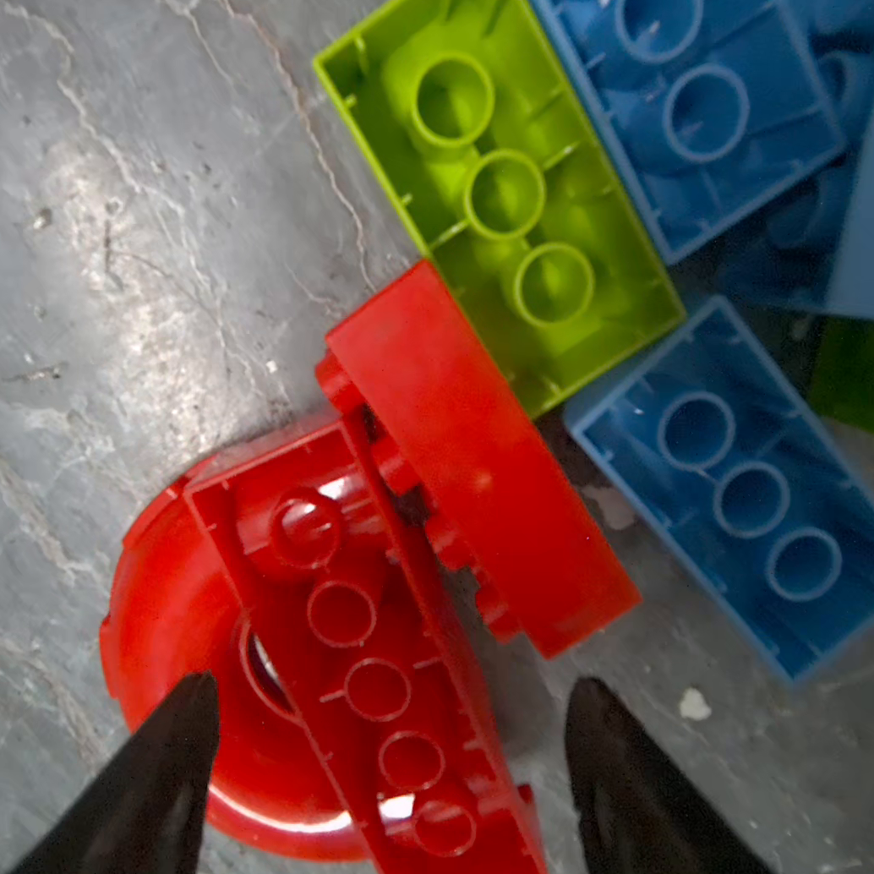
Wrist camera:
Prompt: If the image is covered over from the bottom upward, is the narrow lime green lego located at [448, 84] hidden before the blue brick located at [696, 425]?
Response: no

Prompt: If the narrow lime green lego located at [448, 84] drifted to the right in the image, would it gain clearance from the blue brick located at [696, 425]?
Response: no

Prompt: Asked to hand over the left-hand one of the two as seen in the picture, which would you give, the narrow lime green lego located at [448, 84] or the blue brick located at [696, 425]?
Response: the narrow lime green lego

